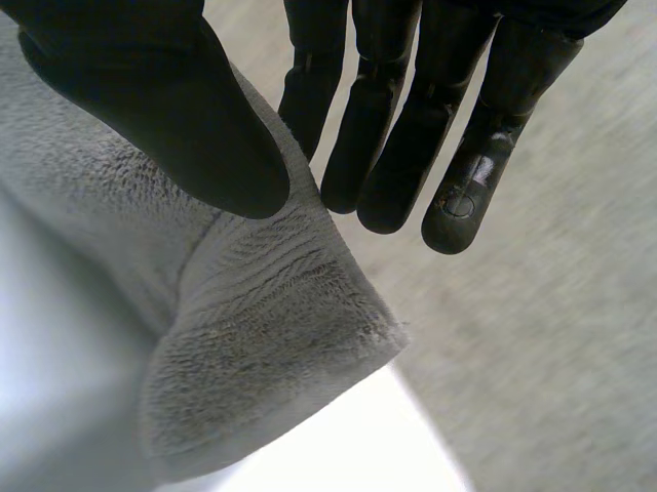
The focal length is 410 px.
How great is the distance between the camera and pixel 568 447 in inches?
25.10

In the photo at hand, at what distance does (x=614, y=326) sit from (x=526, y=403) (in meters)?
0.186

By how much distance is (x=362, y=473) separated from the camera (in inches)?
17.13

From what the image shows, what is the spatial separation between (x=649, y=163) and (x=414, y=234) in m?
0.359

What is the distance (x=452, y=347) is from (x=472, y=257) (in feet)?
0.549

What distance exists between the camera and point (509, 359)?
67.7 cm

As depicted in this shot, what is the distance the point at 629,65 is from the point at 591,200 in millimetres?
195

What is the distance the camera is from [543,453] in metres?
0.656

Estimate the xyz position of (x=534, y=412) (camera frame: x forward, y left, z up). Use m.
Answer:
(0.663, -0.346, -0.281)

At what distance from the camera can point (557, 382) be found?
64.3 cm

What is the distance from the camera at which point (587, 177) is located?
1.985ft

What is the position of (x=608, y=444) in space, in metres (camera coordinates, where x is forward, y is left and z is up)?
(0.611, -0.432, -0.308)

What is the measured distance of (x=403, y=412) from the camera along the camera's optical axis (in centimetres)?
53.5

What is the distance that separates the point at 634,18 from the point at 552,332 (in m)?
0.471

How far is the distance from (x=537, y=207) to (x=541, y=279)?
0.378 ft

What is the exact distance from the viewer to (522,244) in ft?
2.154

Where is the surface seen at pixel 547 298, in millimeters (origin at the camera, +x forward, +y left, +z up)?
(642, -356, -90)

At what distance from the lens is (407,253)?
2.489 feet
